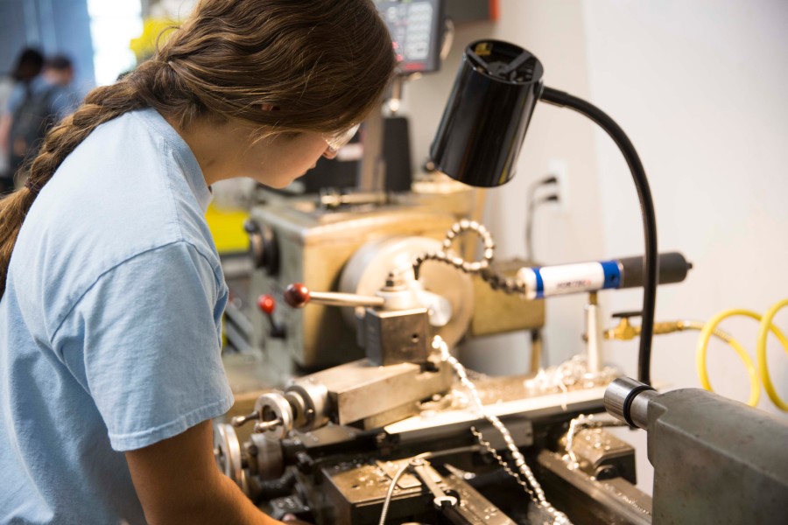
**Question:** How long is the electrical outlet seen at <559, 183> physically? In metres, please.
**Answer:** 0.109 m

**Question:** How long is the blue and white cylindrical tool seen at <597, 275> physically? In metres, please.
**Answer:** 0.259 m

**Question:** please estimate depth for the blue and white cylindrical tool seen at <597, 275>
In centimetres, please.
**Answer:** 176.2 cm

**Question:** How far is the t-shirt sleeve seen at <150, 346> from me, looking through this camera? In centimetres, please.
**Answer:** 129.0 cm

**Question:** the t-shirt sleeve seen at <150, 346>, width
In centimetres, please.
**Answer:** 18.0 cm

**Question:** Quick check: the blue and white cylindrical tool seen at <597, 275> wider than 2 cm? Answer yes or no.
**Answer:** Yes

